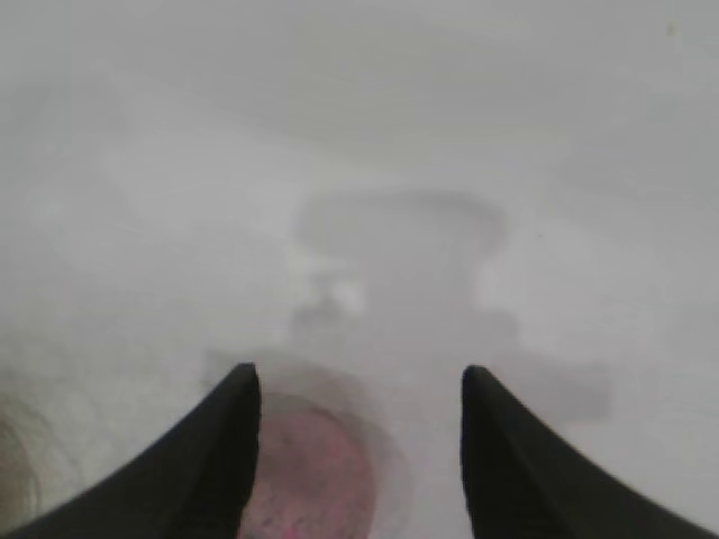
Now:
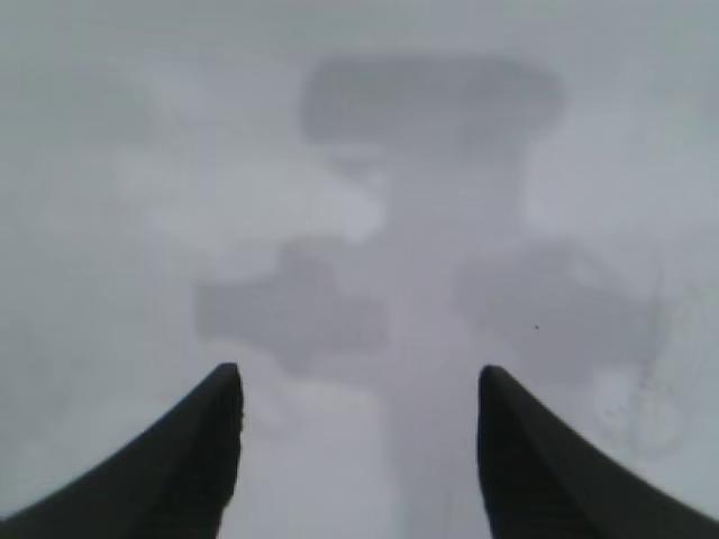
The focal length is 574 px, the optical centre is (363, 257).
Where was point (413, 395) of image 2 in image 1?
out of view
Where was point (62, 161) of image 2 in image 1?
[389, 235]
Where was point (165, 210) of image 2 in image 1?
[469, 306]
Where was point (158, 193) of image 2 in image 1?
[468, 289]
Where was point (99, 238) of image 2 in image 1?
[398, 312]
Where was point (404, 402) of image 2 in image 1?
out of view
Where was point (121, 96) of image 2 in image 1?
[464, 198]
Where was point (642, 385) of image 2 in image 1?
out of view
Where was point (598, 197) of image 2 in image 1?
out of view
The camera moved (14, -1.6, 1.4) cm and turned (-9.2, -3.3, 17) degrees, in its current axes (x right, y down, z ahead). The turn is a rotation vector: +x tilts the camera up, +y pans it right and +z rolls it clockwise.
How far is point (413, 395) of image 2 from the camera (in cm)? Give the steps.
Match in image 1: out of view, so can't triangulate
Estimated depth ≈ 23.3 cm
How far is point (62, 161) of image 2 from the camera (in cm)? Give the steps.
Match in image 1: (389, 235)
Lens distortion: small
With the camera's turn undone = (389, 235) rotated by (9.2, 3.3, -17) degrees = (401, 131)
Shift in x = 401 − 62 = 339 px
Pixels from centre = 401 − 363 = 38 px
Depth = (focal length × move right − pixels from centre × move ahead) / shift = (574 × 14 − 38 × 1.4) / 339 = (8036 − 53.2) / 339 = 7982.8 / 339 = 23.5 cm
